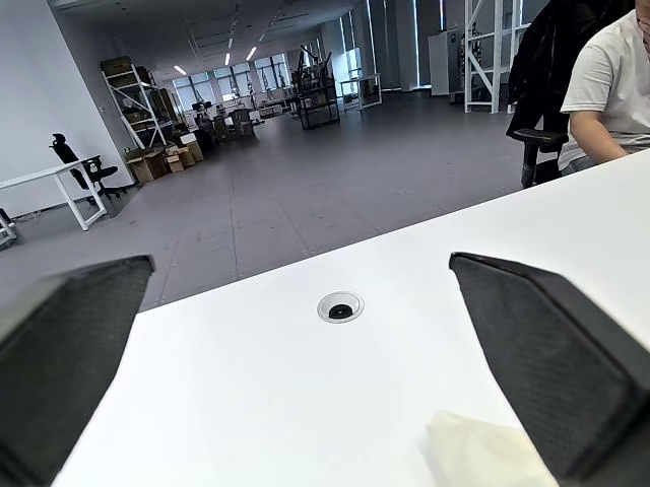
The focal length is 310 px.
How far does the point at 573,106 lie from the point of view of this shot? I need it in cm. 104.8 cm
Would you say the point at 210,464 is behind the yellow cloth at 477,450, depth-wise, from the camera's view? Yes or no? Yes
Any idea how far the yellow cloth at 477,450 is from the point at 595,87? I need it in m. 1.295 m
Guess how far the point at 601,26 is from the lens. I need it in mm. 1206 mm
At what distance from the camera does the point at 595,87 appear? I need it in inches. 39.3 in
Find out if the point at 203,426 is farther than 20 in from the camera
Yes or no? No
